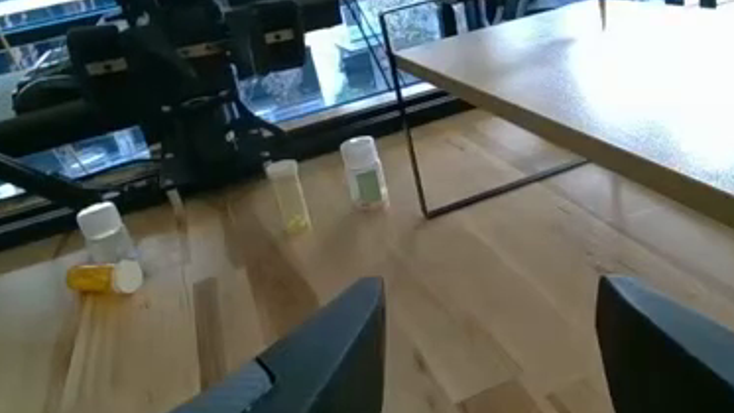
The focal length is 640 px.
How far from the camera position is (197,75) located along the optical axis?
0.568 meters

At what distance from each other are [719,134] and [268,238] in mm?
426

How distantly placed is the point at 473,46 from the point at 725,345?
426mm

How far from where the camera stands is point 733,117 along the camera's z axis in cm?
24.6

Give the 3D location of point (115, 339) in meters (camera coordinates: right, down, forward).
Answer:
(-0.182, 0.097, 0.491)

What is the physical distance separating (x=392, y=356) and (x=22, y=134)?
2.751ft

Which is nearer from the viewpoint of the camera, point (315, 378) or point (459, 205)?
point (315, 378)

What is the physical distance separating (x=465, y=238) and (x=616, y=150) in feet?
0.892

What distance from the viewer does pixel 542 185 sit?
0.563 meters

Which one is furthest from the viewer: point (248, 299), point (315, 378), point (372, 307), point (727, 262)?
point (248, 299)

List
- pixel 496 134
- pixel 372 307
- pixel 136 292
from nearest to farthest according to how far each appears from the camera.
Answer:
pixel 372 307 < pixel 136 292 < pixel 496 134

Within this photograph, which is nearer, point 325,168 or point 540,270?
point 540,270

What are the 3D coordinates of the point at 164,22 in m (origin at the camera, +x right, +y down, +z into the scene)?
(-0.169, -0.156, 0.556)

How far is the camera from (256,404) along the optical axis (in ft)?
0.215

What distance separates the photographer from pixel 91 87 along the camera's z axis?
529mm

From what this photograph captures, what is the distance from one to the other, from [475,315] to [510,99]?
0.505ft

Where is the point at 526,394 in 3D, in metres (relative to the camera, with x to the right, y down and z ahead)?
(0.087, 0.102, 0.341)

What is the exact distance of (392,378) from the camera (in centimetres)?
37.9

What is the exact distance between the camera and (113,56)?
528 millimetres

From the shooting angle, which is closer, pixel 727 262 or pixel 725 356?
pixel 725 356

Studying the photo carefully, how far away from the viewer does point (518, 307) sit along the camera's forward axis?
414mm

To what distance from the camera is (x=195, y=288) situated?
1.757 ft

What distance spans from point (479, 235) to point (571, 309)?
12.7 cm
